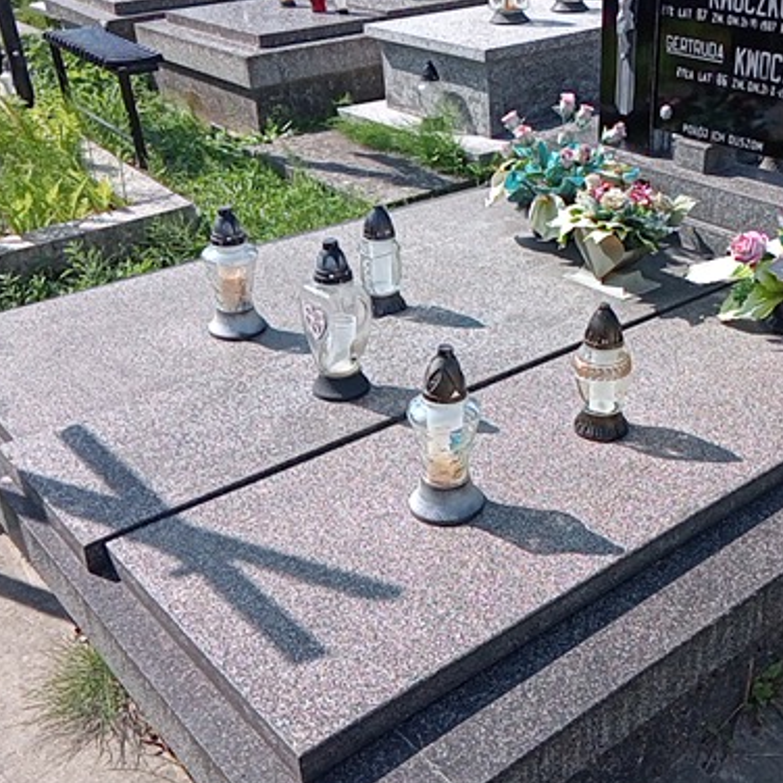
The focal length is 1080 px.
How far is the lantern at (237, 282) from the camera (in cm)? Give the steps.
Endpoints: (221, 206), (239, 341)
Physical size ≈ 32.6 cm
Size in the image = sqrt((239 - 221)^2 + (341 - 206)^2) = 136 px
Distance = focal length * physical size / size in the image = 1080 * 32.6 / 136 = 258.9 cm
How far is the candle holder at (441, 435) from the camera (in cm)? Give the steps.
Endpoints: (444, 344), (446, 526)
Physical size ≈ 30.6 cm
Size in the image = sqrt((446 - 444)^2 + (526 - 344)^2) = 182 px
Distance = focal length * physical size / size in the image = 1080 * 30.6 / 182 = 181.6 cm
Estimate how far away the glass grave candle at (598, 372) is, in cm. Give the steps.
Endpoints: (602, 302), (602, 442)
Physical size ≈ 28.0 cm
Size in the image = 442 - 302 = 140 px
Distance = focal length * physical size / size in the image = 1080 * 28.0 / 140 = 216.0 cm
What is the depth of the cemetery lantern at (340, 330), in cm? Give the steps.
Endpoints: (325, 238), (349, 401)
Physical size ≈ 33.6 cm
Size in the image = sqrt((349 - 325)^2 + (401 - 238)^2) = 165 px
Distance = focal length * physical size / size in the image = 1080 * 33.6 / 165 = 219.9 cm
